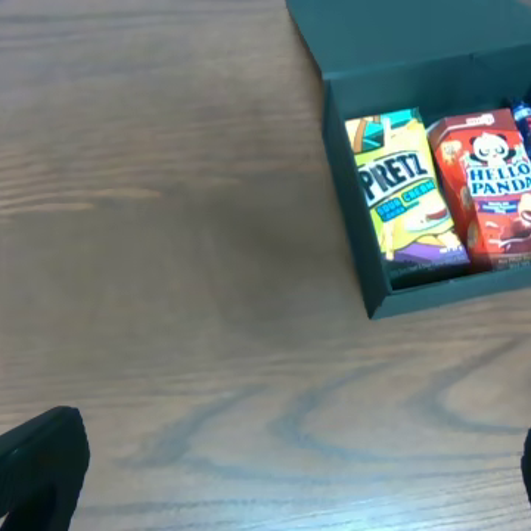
Question: In the direction the gripper is pointing, would moving 600 millimetres take the fingertips beyond the lid at (365, 34)? (yes/no)
Answer: Yes

Question: Does the lid at (365, 34) have to shift right or left so it's in the horizontal middle of the photo?
Answer: Left

Question: Imagine sliding the Hello Panda box at (477, 140) to where the lid at (365, 34) is: how far left/right, up/down and forward/back does it go, by the camera's axes? A rough figure will do.
Answer: Left by 88 millimetres, up by 97 millimetres and forward by 22 millimetres

